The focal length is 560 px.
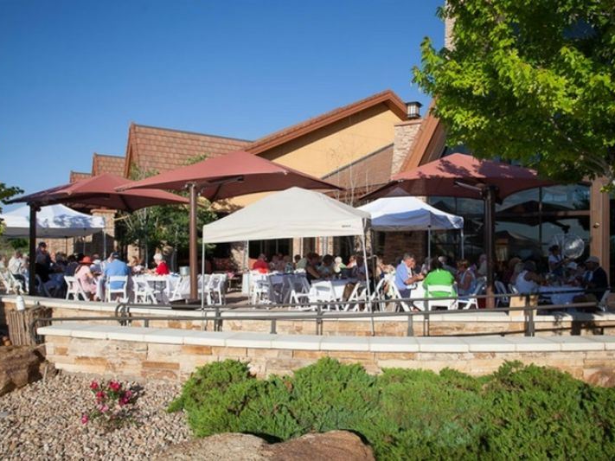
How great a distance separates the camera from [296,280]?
11049 millimetres

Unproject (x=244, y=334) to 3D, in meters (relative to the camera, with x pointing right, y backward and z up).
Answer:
(-0.73, -6.49, -1.20)

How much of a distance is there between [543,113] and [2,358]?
6.94m

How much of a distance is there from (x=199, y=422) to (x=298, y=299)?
6058 mm

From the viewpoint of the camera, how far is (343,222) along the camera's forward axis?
8293mm

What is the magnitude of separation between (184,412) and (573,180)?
5.80m

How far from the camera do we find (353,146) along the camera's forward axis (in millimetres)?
23581

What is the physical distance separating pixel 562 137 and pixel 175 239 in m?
15.6

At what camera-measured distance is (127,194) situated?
12.1 meters

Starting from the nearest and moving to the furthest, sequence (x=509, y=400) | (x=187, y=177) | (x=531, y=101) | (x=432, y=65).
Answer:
(x=509, y=400) → (x=531, y=101) → (x=432, y=65) → (x=187, y=177)

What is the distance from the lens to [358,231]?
8.15m

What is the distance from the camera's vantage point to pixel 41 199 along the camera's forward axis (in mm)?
11436

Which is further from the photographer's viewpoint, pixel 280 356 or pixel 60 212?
pixel 60 212

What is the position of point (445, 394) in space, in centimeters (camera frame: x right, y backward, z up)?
(123, -499, -147)

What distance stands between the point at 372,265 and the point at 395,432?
973cm

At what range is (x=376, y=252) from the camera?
1767 cm

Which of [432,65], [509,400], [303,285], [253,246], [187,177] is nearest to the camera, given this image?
[509,400]

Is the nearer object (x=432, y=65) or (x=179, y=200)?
(x=432, y=65)

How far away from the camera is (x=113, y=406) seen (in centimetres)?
556

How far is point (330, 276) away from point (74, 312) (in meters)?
4.80

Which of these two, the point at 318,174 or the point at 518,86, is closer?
the point at 518,86

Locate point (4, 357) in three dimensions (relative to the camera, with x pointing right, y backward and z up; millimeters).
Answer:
(-3698, -6862, -1553)

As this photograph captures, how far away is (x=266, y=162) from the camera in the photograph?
10.1m
